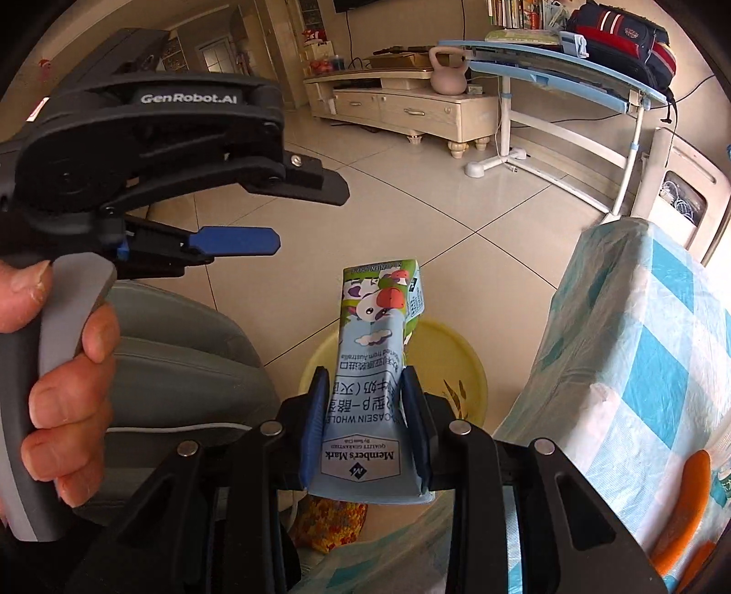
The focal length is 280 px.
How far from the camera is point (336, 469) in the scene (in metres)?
0.083

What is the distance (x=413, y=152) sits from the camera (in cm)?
123.9

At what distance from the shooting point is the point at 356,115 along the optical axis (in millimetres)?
1539

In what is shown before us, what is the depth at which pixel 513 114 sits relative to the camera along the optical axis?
87.7 centimetres

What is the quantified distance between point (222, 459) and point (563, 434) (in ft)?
0.424

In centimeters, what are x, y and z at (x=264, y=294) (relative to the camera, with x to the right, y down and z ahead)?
(-29.8, -4.0, 79.2)

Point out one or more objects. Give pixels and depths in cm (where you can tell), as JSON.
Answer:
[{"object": "blue checked cloth", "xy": [640, 347]}, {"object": "yellow basin", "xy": [448, 366], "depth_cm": 38.3}, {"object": "crushed milk carton", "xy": [375, 366], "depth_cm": 10.6}, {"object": "TV cabinet", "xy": [411, 110], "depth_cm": 113.7}, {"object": "grey seat", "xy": [174, 366], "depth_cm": 31.8}]

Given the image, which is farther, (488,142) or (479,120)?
(488,142)

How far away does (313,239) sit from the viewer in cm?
91.3

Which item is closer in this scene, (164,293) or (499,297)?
(164,293)

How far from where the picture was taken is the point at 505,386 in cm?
51.2

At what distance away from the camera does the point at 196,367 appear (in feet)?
1.137

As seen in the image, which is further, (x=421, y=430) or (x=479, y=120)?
(x=479, y=120)

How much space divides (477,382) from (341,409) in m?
0.258

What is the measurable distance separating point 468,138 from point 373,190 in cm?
52.5

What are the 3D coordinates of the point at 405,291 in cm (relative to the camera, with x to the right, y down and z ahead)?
(1.9, -0.8, 13.4)

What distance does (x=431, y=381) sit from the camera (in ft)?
1.462

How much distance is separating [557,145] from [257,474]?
153.3cm
